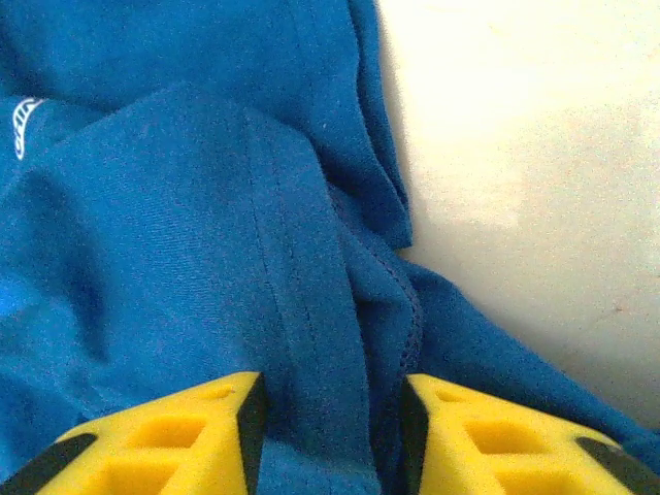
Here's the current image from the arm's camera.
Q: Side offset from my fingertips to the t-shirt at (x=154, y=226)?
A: Left 0.046m.
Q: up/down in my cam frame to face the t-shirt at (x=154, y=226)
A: Up.
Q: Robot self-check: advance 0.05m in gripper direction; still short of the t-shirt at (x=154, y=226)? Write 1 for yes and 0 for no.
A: 0
